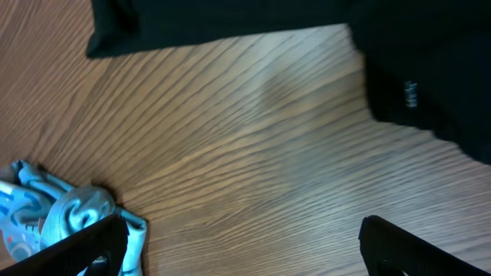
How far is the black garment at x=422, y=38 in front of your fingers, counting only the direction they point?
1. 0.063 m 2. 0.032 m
1. 0.063 m
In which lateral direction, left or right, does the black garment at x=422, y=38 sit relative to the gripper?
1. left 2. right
2. right
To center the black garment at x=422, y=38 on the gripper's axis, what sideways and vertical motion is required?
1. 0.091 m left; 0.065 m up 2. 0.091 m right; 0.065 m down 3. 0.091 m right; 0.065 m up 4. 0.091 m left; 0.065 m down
3. 0.091 m right; 0.065 m up
